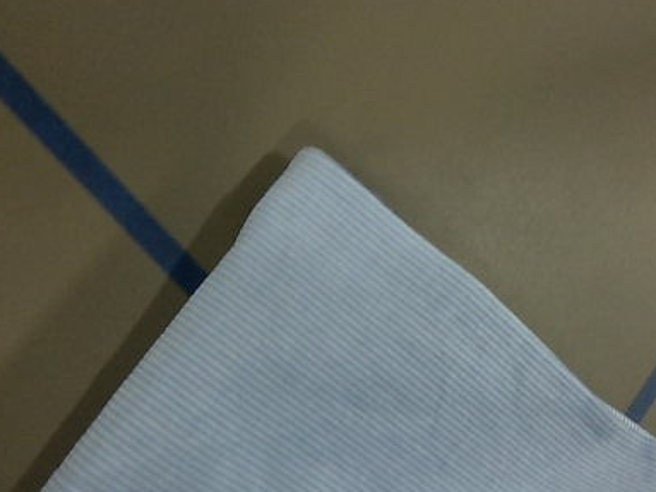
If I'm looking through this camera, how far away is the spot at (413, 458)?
29.9 cm
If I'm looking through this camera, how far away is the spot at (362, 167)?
30.3 cm
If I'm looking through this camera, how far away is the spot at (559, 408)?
33.4 cm
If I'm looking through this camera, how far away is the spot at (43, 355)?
25.4 cm
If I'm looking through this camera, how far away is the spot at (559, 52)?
35.0 cm
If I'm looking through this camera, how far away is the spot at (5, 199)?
25.3 cm
